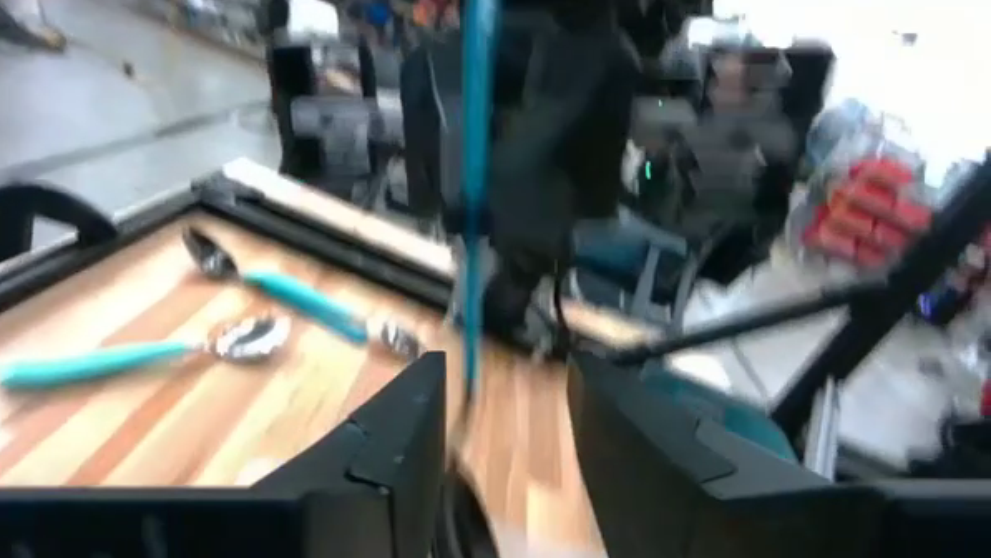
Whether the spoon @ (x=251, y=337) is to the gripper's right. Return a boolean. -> False
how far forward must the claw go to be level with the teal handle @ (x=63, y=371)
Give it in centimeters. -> Approximately 20.7 centimeters.
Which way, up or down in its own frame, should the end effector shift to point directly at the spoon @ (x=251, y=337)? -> Down.
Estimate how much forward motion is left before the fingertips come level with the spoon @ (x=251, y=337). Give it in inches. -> Approximately 12.2 inches.
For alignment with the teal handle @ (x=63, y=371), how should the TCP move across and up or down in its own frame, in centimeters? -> 27.0 centimeters to the left and 11.6 centimeters down.
